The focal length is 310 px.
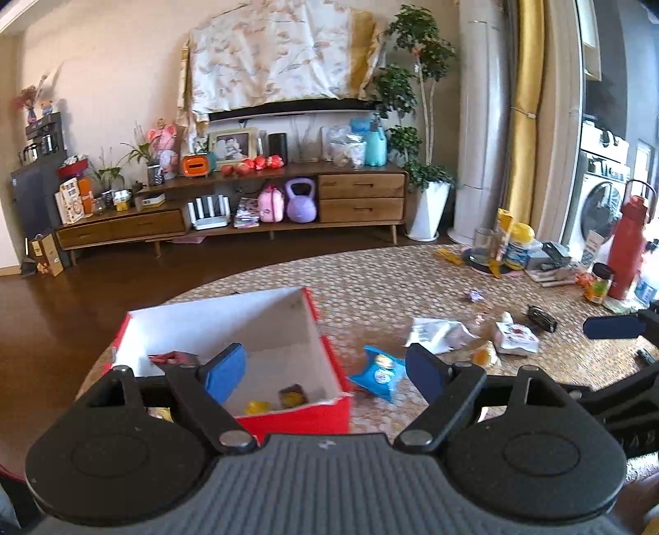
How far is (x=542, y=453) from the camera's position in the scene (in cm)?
4.5

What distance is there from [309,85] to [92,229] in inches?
68.28

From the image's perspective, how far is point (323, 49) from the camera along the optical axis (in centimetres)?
146.9

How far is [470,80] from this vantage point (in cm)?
140.5

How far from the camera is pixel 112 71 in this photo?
144.4cm

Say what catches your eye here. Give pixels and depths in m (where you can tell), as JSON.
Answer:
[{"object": "black clip", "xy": [542, 317], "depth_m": 0.471}, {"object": "red bottle", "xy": [626, 251]}, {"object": "blue snack pack", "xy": [379, 373], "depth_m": 0.388}, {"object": "small white pack", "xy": [515, 338], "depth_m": 0.421}, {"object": "white pouch", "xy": [437, 333], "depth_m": 0.451}]

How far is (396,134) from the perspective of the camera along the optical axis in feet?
5.698

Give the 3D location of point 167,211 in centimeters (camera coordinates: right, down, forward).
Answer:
(-97.9, -38.7, 169.6)

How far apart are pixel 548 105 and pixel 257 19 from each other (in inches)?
70.02

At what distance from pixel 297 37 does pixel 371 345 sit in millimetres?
1771

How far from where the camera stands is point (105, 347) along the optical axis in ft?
3.839

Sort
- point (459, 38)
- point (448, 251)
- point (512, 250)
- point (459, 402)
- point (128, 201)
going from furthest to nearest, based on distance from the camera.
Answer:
point (128, 201) > point (459, 38) > point (448, 251) > point (512, 250) > point (459, 402)

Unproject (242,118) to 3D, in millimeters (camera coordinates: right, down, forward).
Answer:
(-536, -998, 1741)

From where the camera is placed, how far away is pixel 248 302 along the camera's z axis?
0.434m

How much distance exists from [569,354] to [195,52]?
2.210m

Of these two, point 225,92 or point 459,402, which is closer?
point 459,402

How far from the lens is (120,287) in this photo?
1589 millimetres

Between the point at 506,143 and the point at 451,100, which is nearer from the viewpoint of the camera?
the point at 506,143
